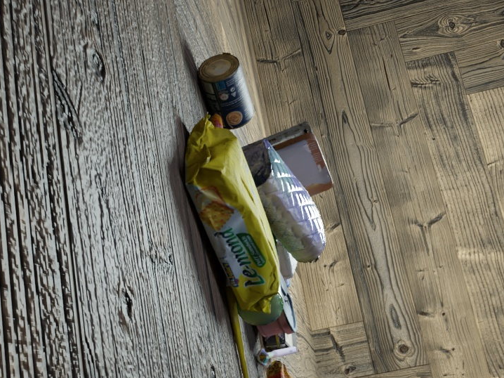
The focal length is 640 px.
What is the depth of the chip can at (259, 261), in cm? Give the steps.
Edge pixels: (249, 233), (253, 325)
Physical size across the line of sight ≈ 14.8 cm
Size in pixels = √((253 - 249)² + (325 - 233)²) = 92 px
Depth = focal length · physical size / size in pixels = 640 · 14.8 / 92 = 103.0 cm
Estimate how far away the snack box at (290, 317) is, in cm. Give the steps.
Edge pixels: (284, 295), (284, 348)
Physical size across the line of sight ≈ 10.5 cm
Size in pixels = 348 - 295 = 53 px
Depth = focal length · physical size / size in pixels = 640 · 10.5 / 53 = 126.8 cm
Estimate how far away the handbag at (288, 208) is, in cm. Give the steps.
Edge pixels: (265, 139), (310, 261)
Physical size across the line of sight ≈ 21.7 cm
Size in pixels = √((310 - 265)² + (261 - 139)²) = 130 px
Depth = focal length · physical size / size in pixels = 640 · 21.7 / 130 = 106.8 cm
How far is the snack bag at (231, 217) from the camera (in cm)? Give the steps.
Edge pixels: (197, 124), (269, 312)
Physical size across the line of sight ≈ 27.3 cm
Size in pixels = √((269 - 197)² + (312 - 124)²) = 201 px
Depth = focal length · physical size / size in pixels = 640 · 27.3 / 201 = 86.9 cm
